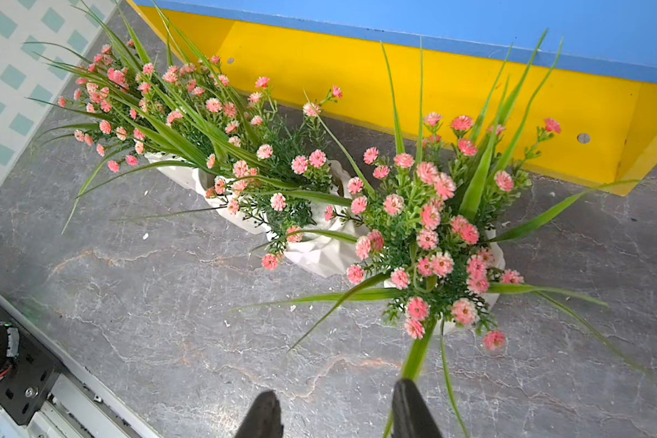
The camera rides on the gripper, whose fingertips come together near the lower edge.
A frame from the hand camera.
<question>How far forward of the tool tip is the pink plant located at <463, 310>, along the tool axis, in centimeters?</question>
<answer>6.7 centimeters</answer>
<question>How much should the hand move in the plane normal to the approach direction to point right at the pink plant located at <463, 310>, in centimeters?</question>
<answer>right: 5.9 centimeters, down: 2.3 centimeters</answer>
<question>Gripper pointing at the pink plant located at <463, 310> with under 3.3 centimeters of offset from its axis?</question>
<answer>no</answer>
